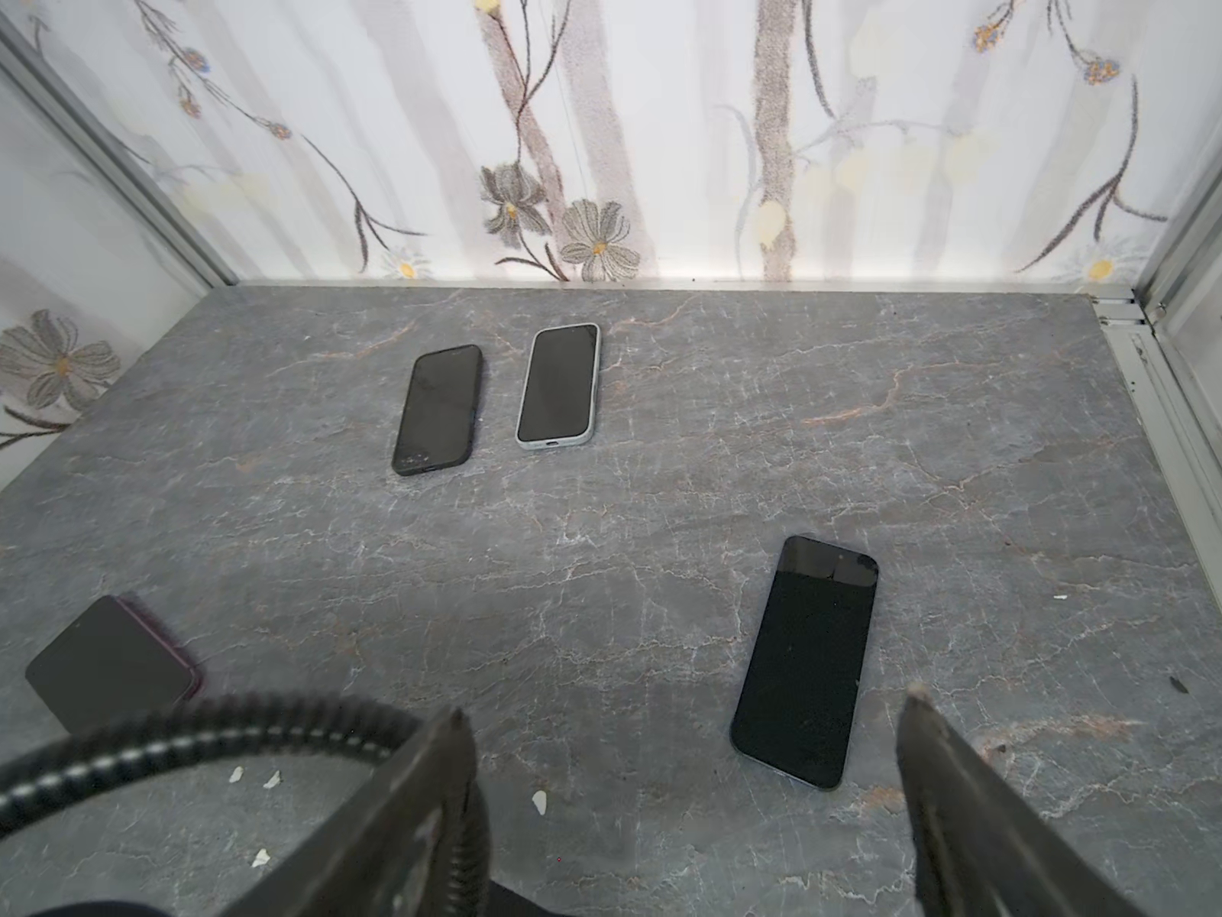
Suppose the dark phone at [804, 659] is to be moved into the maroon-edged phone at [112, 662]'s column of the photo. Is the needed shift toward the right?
no
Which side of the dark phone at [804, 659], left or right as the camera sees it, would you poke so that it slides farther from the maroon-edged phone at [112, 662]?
left
